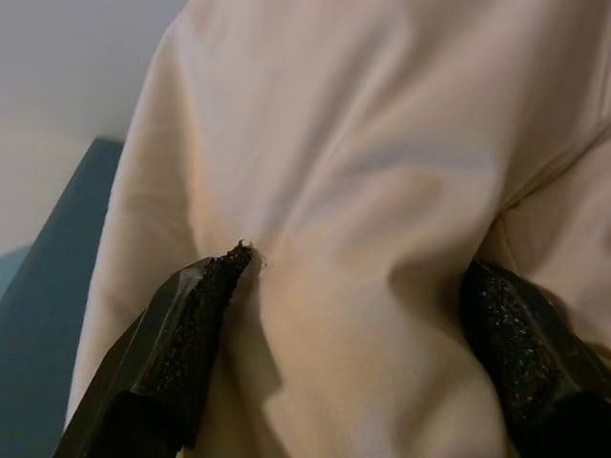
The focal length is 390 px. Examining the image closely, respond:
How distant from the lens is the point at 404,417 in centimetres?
6.7

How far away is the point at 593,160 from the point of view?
9.2 cm

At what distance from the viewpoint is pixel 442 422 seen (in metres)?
0.068

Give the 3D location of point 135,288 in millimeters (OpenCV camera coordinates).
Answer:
(-48, 18, 108)

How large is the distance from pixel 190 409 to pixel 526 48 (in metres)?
0.100

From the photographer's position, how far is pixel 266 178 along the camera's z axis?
0.109 metres

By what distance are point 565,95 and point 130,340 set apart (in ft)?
0.340

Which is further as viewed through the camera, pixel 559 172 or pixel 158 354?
pixel 559 172

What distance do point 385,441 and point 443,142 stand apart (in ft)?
0.199

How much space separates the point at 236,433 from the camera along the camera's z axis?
3.29 inches

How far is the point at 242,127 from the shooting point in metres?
0.117

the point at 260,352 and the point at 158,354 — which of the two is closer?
the point at 158,354

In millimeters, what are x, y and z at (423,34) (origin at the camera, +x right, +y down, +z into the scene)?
(26, -43, 88)

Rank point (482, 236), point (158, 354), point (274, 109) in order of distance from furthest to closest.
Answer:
point (274, 109)
point (482, 236)
point (158, 354)

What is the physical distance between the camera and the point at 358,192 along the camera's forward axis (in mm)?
88

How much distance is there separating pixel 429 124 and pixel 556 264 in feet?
0.146

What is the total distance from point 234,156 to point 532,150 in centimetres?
8.0

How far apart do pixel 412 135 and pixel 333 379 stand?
54 mm

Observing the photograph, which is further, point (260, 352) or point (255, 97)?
point (255, 97)

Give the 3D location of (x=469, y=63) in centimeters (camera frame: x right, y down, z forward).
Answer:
(3.5, -3.5, 8.4)

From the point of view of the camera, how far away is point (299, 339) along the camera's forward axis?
0.272ft

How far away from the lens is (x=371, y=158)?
88 mm

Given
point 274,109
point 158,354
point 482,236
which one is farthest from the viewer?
point 274,109
